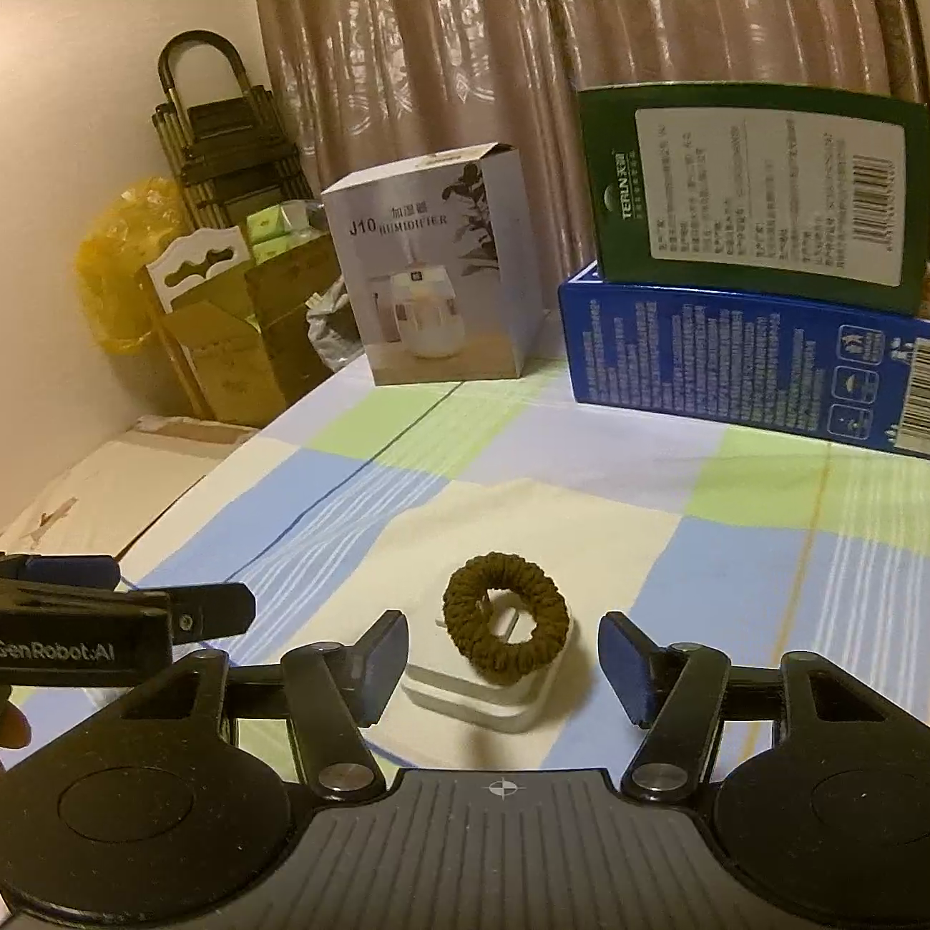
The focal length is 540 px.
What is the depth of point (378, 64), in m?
1.135
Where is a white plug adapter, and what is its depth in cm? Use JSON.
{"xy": [476, 700], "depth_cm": 19.2}
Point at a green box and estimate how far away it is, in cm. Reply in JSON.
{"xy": [762, 190], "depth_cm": 22.9}
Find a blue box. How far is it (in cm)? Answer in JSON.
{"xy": [769, 369], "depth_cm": 28.9}
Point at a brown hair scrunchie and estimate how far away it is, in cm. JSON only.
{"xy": [463, 621], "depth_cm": 18.3}
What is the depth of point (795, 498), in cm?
26.1
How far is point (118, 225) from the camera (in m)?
0.976
